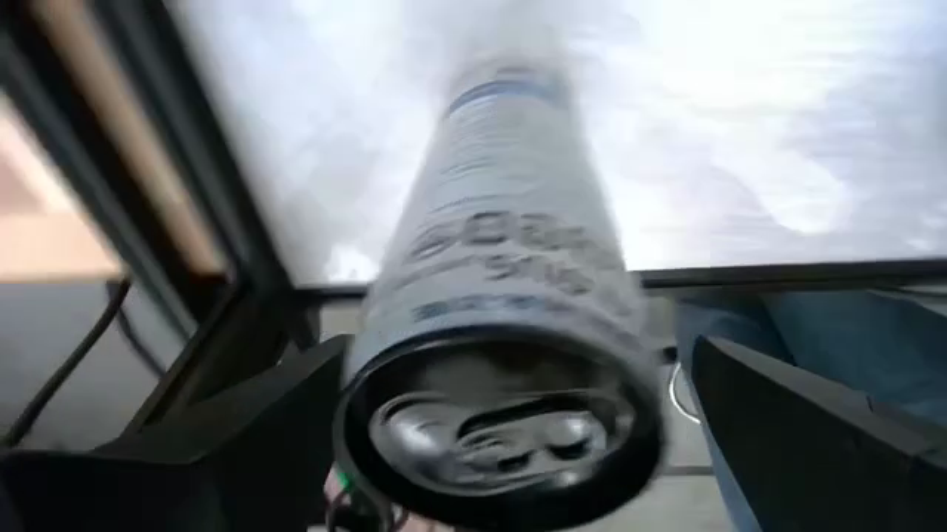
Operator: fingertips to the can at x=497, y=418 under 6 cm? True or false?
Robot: True.
